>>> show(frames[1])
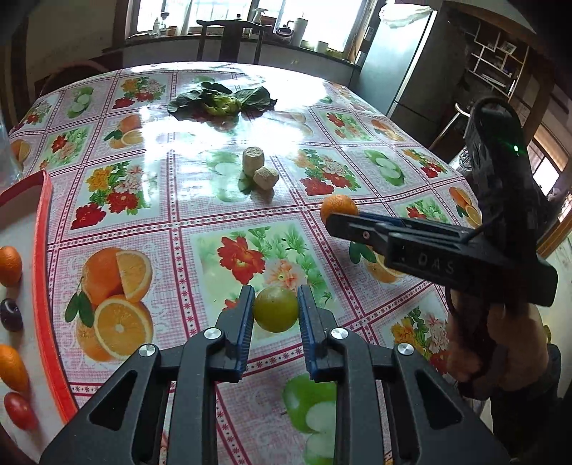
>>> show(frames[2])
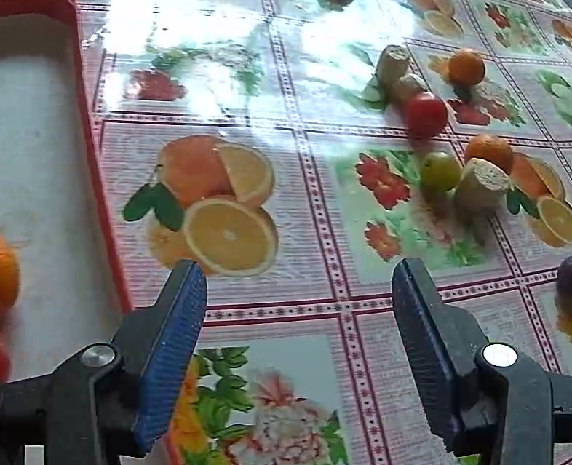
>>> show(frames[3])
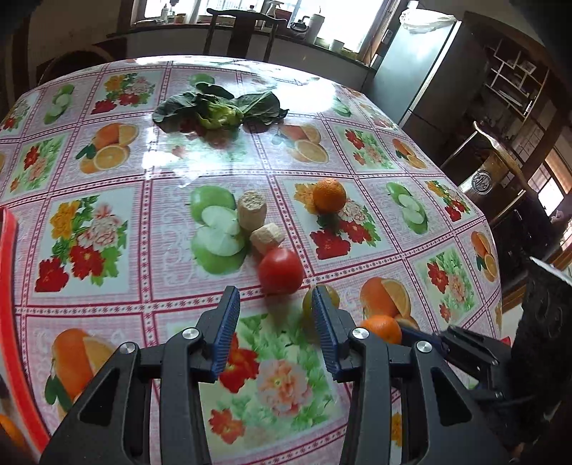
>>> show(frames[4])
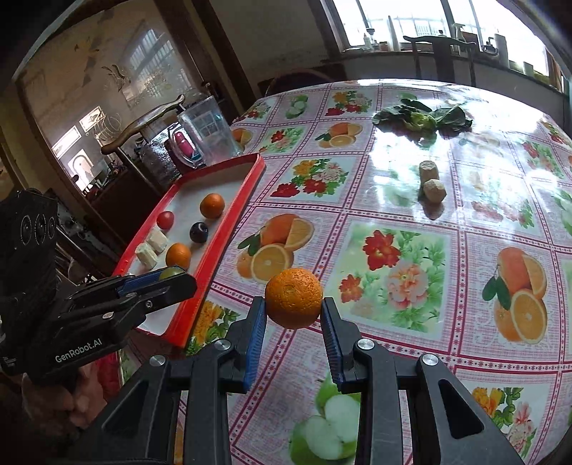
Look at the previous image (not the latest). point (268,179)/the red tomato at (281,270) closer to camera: the red tomato at (281,270)
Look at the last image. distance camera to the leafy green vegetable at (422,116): 25.3 cm
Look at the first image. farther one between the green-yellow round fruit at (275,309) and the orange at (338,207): the orange
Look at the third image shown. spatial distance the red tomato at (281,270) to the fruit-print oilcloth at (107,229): 14.3 cm
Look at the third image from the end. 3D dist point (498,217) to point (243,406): 20.9 cm
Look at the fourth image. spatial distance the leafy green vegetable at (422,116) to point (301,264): 29.5 cm
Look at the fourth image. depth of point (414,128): 27.5 cm
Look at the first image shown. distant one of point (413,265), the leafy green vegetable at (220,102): the leafy green vegetable at (220,102)
